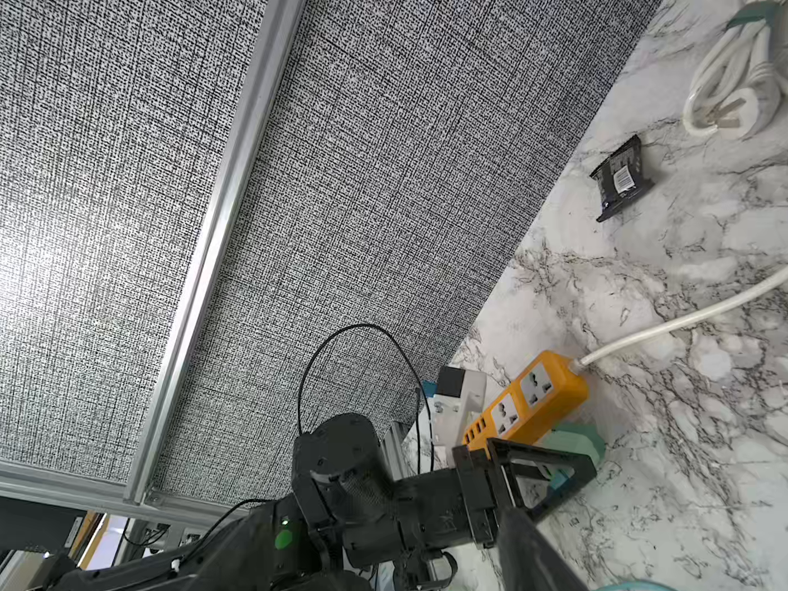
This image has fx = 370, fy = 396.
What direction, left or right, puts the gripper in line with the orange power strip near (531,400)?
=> Right
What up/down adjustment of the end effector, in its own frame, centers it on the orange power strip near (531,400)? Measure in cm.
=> Down: 15.2 cm
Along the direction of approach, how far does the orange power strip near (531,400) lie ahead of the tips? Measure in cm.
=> Approx. 25.0 cm
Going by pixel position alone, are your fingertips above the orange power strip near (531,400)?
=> No
